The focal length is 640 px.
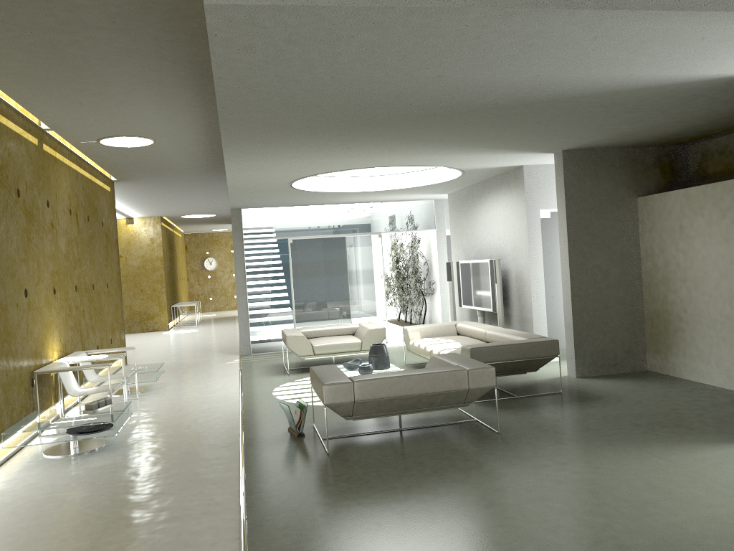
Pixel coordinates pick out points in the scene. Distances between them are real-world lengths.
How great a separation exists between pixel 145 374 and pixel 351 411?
4716 millimetres

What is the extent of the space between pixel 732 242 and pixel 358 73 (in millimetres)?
4415

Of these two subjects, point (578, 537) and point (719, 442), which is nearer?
point (578, 537)

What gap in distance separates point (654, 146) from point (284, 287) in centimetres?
678

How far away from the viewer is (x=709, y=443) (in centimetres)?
477

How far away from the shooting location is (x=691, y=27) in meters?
3.54

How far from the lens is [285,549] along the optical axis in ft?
11.3

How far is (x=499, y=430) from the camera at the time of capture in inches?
217

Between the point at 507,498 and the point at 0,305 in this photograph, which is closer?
the point at 507,498

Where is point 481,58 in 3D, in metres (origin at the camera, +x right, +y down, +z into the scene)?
(0.69, -1.31, 3.84)

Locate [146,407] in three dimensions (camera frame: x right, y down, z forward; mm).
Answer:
(-2597, 1558, 7489)

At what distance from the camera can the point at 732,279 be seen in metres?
6.30

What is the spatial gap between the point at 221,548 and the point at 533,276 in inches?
240

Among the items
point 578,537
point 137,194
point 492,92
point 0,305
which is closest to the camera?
point 578,537

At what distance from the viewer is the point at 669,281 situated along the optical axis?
7218 mm

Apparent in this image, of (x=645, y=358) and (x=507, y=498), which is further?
(x=645, y=358)

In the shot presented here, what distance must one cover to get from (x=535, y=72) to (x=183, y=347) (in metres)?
11.1

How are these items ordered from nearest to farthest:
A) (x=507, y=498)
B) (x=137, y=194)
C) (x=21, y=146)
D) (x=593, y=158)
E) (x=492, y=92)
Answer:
(x=507, y=498)
(x=492, y=92)
(x=21, y=146)
(x=593, y=158)
(x=137, y=194)

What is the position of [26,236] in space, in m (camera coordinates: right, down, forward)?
(-3.48, -0.40, 6.50)

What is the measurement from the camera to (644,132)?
6.69m

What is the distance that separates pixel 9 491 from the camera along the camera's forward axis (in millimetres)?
4742

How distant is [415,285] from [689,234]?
654 centimetres

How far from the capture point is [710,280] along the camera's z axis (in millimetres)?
6590
